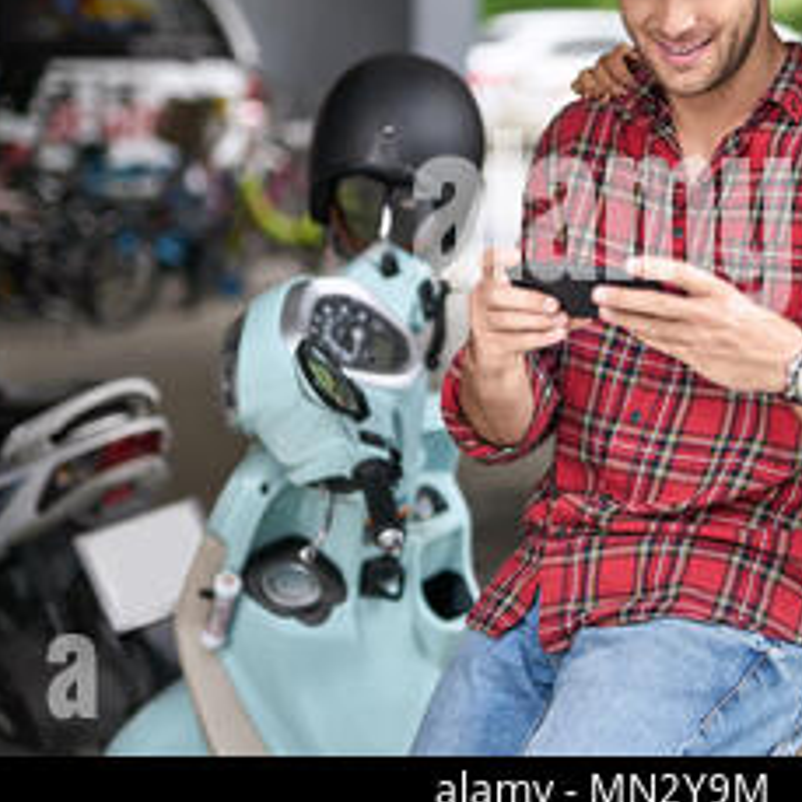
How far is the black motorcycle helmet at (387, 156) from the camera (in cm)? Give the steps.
Edges: (401, 51), (402, 246)
Real size: about 28.6 cm
Size in pixels = sqrt((402 - 401)^2 + (246 - 51)^2) = 195 px
Focal length: about 1760 px
Depth = focal length * real size / size in pixels = 1760 * 28.6 / 195 = 258.1 cm
